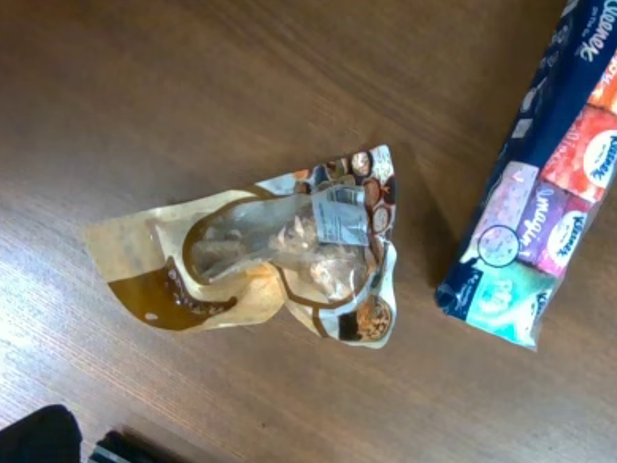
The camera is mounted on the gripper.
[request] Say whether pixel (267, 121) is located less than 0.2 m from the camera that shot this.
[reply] No.
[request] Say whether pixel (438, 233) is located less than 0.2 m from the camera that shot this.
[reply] No.
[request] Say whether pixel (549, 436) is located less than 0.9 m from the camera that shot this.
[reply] Yes.
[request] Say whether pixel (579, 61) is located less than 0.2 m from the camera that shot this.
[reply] No.
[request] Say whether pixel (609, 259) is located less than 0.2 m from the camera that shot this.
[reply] No.
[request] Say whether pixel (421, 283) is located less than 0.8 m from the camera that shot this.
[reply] Yes.
